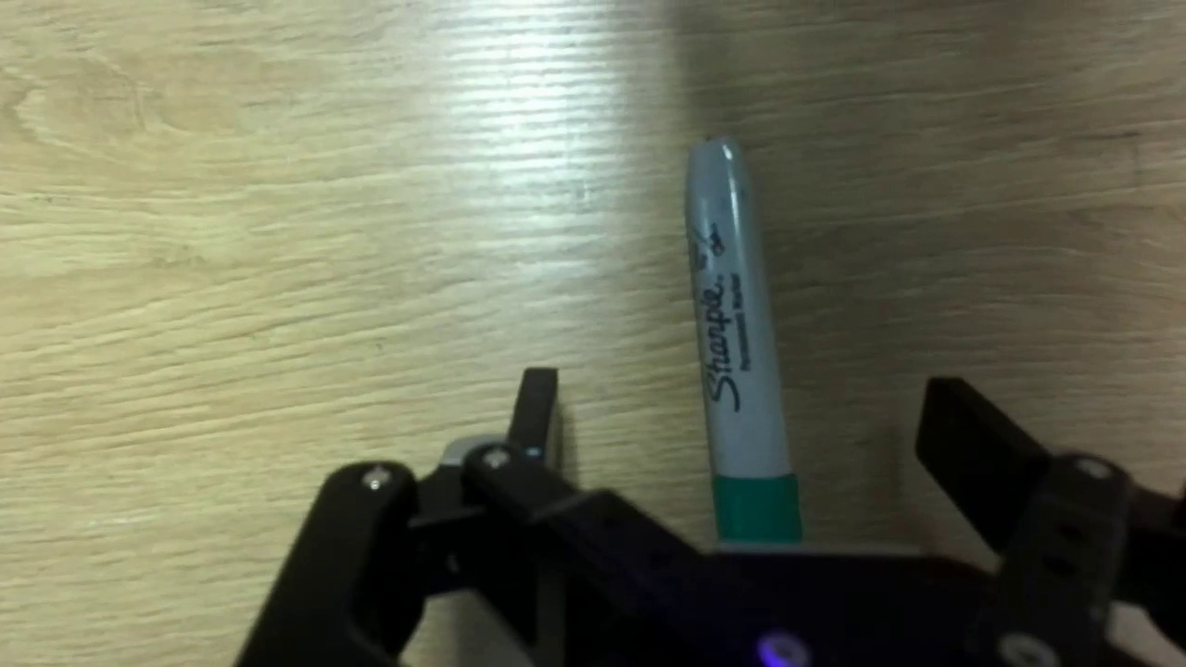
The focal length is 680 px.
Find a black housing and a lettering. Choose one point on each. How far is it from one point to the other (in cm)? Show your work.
Black housing: at (852, 597), depth: about 8.8 cm
Lettering: at (720, 344), depth: about 18.2 cm
Gap in the image plane: about 3.2 cm
Depth gap = 18.2 - 8.8 = 9.4 cm
Total distance = sqrt(gap in the image plane^2 + depth gap^2) = sqrt(3.2^2 + 9.4^2) = 9.9 cm
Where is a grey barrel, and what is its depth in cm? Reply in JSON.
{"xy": [750, 445], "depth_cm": 17.8}
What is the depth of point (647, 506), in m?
0.19
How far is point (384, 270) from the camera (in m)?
0.19
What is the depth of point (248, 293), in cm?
19.1
